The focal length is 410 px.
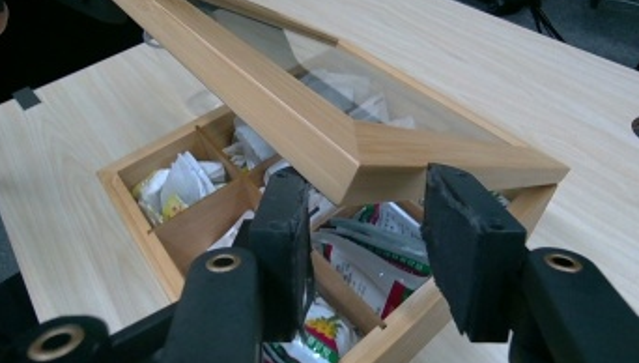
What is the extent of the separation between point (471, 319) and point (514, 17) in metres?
1.97

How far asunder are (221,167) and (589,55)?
450mm

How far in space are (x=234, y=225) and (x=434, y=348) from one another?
0.16 metres

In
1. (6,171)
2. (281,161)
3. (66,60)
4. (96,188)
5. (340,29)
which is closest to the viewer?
(281,161)

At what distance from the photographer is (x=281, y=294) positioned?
2.85 inches

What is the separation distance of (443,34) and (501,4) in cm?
146.5

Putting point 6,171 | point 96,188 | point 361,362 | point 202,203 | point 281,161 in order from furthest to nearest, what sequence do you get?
point 6,171 > point 96,188 > point 281,161 > point 202,203 > point 361,362

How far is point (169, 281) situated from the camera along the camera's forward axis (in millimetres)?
239

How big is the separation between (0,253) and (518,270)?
139.5 centimetres

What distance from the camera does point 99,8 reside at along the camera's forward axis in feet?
0.72

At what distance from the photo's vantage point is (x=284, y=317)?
0.07m

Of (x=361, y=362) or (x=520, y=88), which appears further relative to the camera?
(x=520, y=88)

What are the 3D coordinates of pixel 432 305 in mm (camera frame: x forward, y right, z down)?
(216, 60, 66)

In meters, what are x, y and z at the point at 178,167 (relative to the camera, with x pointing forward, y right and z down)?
(0.291, -0.100, -0.010)

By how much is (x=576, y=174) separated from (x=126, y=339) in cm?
39.0

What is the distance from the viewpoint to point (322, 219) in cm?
25.3

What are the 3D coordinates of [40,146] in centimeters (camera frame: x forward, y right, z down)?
(44.1, -29.9, -3.7)

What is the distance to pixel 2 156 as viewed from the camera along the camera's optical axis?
438mm

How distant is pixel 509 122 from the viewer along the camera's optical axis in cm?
40.2

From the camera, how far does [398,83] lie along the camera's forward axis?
33.3 cm

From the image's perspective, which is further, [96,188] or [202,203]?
[96,188]

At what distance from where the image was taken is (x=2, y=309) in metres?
0.39
